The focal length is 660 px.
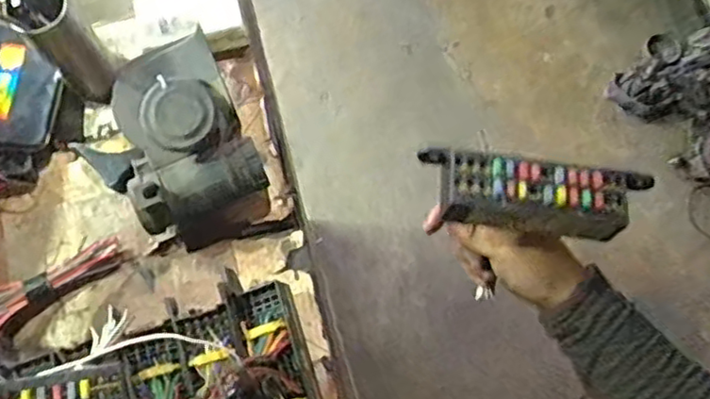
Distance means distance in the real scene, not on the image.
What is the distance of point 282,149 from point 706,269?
1.11m

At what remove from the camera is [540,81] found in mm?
1496

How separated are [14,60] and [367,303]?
3.024 feet

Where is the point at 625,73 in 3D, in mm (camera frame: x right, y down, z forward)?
(600, -280, 1461)

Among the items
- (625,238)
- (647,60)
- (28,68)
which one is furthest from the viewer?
(647,60)

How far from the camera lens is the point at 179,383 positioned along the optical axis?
515 mm

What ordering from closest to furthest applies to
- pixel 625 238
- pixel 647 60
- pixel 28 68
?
pixel 28 68
pixel 625 238
pixel 647 60

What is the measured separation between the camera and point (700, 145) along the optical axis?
137.5 cm

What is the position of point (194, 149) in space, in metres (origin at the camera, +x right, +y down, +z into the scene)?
(-0.136, -0.043, 0.556)

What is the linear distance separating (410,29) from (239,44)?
90.5 cm

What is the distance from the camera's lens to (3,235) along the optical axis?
598 millimetres

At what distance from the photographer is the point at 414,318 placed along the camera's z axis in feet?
4.79

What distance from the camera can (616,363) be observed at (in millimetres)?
470

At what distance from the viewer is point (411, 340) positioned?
1377 millimetres

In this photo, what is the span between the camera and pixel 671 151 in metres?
1.42

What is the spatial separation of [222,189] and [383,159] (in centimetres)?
102.5

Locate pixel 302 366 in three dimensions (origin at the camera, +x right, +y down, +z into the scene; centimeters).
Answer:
(-4.3, 13.4, 52.8)

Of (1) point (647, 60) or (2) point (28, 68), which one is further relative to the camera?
(1) point (647, 60)

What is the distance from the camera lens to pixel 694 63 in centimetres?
137.9

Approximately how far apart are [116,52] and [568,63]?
1086mm

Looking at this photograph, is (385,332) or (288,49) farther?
(288,49)

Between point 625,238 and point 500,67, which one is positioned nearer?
point 625,238

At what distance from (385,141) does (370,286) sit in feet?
1.17
